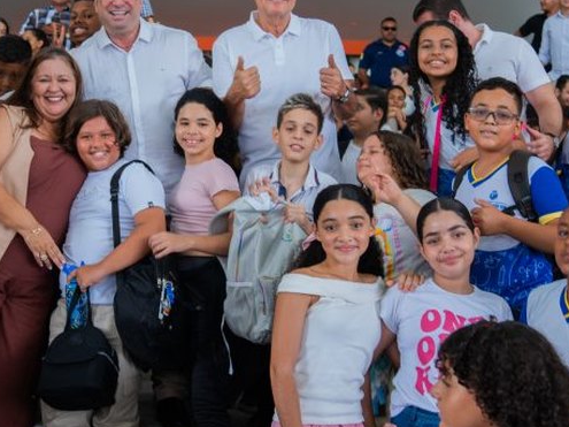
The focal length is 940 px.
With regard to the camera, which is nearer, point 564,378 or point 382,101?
point 564,378

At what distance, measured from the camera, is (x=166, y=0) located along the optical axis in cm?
1327

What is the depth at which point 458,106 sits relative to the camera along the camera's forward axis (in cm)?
389

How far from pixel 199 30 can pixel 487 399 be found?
13.8 metres

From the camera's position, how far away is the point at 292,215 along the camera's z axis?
10.7 feet

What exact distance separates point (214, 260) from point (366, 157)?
0.68m

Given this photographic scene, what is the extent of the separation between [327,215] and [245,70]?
0.99 meters

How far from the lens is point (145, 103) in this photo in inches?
156

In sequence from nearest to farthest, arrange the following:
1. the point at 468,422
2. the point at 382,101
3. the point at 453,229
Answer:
the point at 468,422 < the point at 453,229 < the point at 382,101

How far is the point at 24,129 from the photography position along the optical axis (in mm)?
3504

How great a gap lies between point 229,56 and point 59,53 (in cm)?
80

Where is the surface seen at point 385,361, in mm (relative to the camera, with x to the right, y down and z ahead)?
(337, 496, 3188)

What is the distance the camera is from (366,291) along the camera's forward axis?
304cm

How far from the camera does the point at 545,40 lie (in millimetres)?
8359

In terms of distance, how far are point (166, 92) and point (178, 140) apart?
402 mm

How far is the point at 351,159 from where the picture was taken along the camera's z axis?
443 cm

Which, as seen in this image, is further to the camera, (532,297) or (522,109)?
(522,109)

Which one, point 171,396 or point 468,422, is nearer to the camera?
point 468,422

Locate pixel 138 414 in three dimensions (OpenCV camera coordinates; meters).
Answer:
(-0.55, 0.76, 3.55)

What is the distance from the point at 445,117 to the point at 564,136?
1552 millimetres

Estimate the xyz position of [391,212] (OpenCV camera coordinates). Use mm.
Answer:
(383, -5, 3414)

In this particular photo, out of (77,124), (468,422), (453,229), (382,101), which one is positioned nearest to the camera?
(468,422)

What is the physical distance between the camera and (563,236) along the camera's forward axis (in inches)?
116
